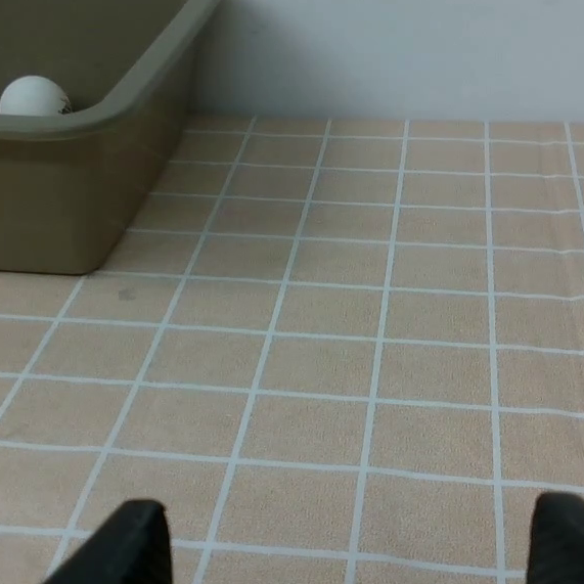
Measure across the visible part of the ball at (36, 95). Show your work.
Physical span ≈ 3.7 cm
Edge pixels: (1, 95), (66, 95)
Span in the image = 66 - 1 = 65 px
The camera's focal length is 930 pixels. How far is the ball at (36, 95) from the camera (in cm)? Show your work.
Depth = focal length × physical span / span in the image = 930 × 3.7 / 65 = 52.9 cm
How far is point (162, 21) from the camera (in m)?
0.543
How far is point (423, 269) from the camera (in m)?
0.441
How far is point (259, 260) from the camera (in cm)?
45.1
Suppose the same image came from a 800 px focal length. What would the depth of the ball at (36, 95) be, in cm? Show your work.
Depth = focal length × physical span / span in the image = 800 × 3.7 / 65 = 45.5 cm
